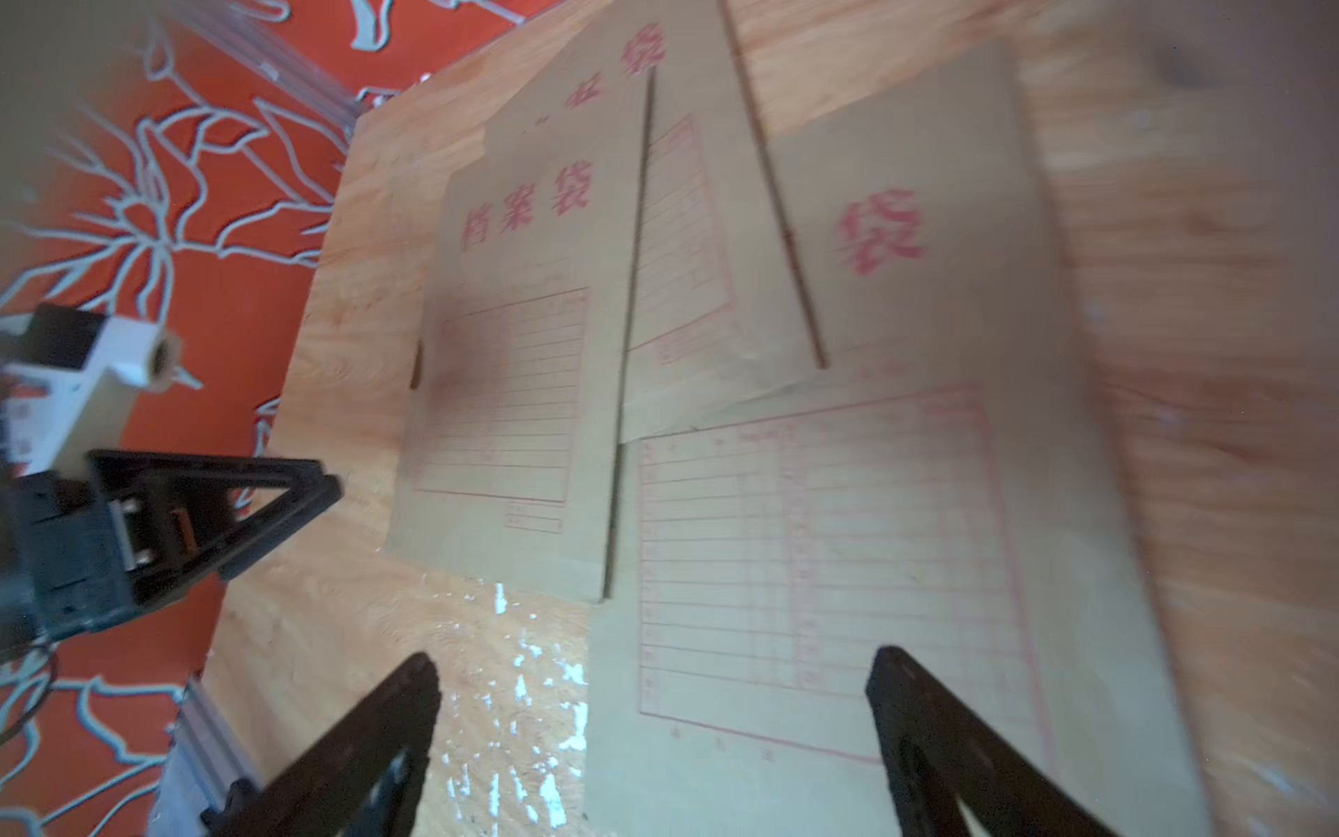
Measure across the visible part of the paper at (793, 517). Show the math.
Physical span ~ 22.3 cm
Edge pixels: (613, 565), (1101, 438)
Apparent span = sqrt((1101 - 613)**2 + (565 - 438)**2) = 504 px
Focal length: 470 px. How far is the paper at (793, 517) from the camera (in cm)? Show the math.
Depth = focal length * physical span / apparent span = 470 * 22.3 / 504 = 20.8 cm
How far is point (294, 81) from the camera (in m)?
0.625
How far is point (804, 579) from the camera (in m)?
0.213
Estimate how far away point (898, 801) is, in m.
0.086
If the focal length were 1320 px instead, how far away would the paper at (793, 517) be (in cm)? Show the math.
Depth = focal length * physical span / apparent span = 1320 * 22.3 / 504 = 58.4 cm
